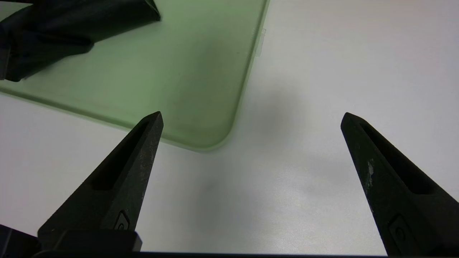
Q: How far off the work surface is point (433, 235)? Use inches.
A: 6.8 in.
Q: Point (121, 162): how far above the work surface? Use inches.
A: 6.2 in.
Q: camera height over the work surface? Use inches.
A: 9.4 in.
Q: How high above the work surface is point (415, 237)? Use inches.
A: 6.5 in.
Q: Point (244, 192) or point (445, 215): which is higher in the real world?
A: Point (445, 215).
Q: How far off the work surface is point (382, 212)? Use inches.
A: 5.9 in.
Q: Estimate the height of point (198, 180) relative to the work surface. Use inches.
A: 0.0 in.
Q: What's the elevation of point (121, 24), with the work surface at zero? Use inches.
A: 1.1 in.
